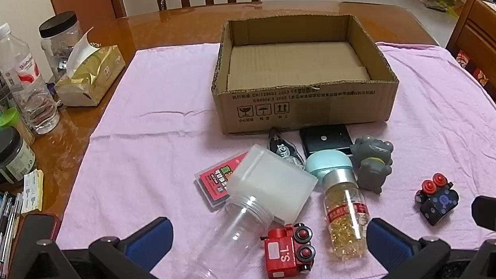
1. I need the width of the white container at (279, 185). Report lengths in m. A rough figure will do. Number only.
0.05
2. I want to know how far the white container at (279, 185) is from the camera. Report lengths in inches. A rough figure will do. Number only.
12
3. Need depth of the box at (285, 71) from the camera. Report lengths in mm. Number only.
501
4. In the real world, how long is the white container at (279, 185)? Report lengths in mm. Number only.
81
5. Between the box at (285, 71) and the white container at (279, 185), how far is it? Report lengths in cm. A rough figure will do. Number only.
26
